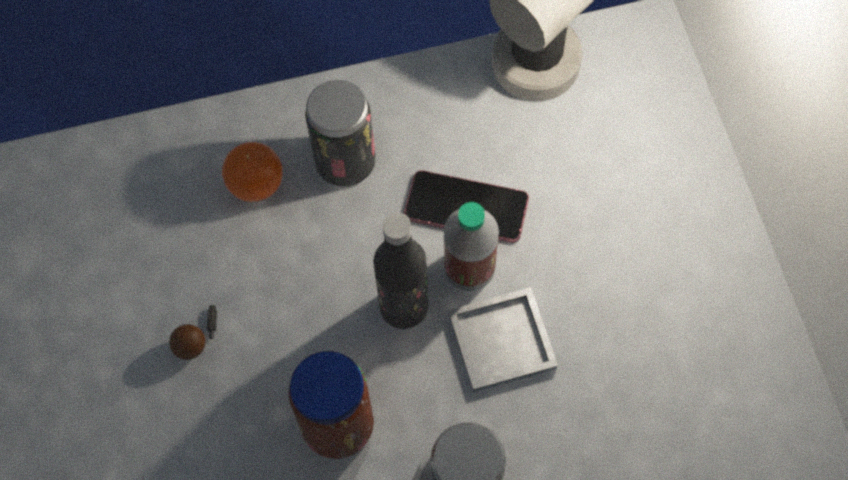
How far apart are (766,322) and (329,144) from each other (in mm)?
567

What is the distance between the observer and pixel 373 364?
150.7 cm

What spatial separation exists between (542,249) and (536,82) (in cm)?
22.3

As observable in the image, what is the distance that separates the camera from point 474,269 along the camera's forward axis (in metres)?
1.483

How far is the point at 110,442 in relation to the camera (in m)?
1.473

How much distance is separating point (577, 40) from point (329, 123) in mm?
375

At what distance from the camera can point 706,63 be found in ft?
5.388

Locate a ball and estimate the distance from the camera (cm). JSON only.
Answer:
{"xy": [187, 341], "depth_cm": 147.9}

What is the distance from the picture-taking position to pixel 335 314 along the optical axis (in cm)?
153.4

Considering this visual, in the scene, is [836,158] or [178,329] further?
[178,329]

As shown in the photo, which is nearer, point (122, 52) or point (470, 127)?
point (470, 127)

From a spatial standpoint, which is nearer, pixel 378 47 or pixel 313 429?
pixel 313 429

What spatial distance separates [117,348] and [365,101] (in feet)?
1.384

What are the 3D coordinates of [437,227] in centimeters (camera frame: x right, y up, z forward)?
(1.7, 1.6, 157.8)

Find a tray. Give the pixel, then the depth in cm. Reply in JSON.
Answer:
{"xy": [502, 339], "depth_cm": 151.3}

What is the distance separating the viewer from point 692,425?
1468 mm

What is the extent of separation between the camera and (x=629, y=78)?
1664 mm

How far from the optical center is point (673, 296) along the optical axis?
153.5cm

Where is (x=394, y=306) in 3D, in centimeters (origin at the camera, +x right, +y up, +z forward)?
(-3.4, -7.7, 146.0)
